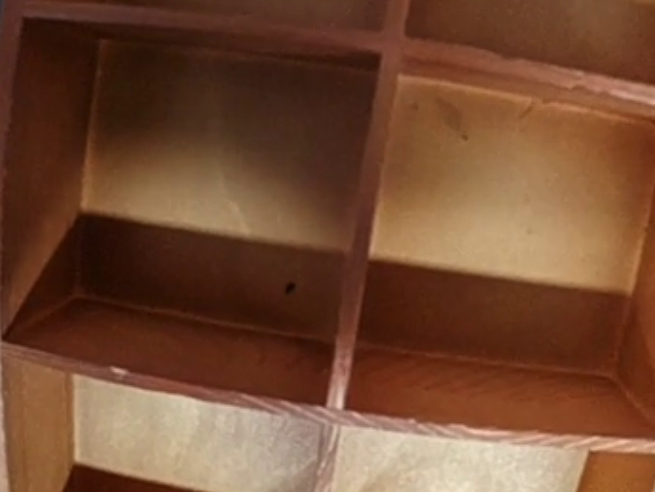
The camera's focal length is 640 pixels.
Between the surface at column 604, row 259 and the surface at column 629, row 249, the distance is 0.9 centimeters.
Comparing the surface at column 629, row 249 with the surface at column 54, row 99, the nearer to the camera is the surface at column 54, row 99.
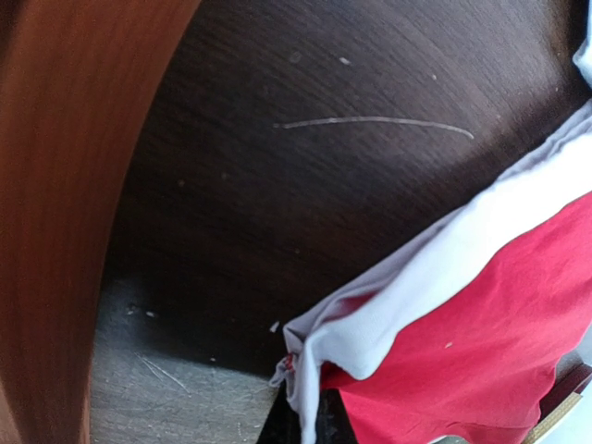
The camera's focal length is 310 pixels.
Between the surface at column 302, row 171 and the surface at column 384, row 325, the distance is 4.5 centimeters.
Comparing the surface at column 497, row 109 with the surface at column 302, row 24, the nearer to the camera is the surface at column 302, row 24.
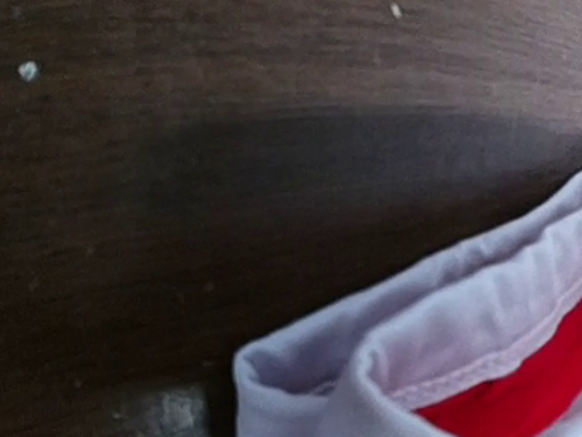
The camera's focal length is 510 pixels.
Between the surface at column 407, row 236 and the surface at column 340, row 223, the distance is 1.4 centimeters.
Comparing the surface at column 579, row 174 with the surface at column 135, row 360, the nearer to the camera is the surface at column 135, row 360.
